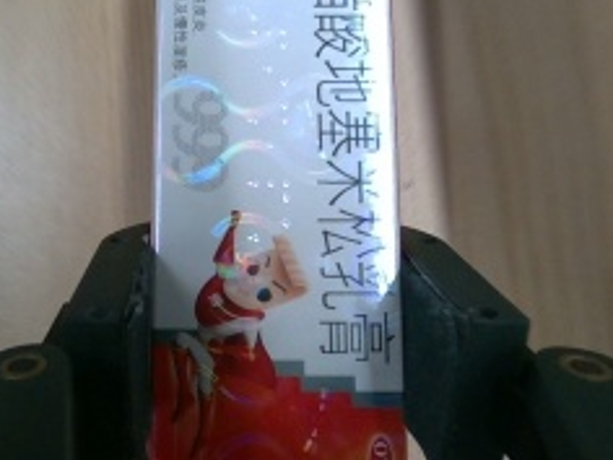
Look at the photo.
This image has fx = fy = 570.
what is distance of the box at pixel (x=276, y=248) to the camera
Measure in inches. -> I'd say 3.6 in.
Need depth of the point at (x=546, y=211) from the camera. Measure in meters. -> Close to 0.140 m.
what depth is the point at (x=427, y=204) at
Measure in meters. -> Around 0.138 m.
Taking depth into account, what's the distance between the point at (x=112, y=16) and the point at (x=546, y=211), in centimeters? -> roughly 11.4 cm
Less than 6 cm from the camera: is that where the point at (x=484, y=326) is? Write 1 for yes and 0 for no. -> 0
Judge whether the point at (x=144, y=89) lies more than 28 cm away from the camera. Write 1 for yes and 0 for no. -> 0
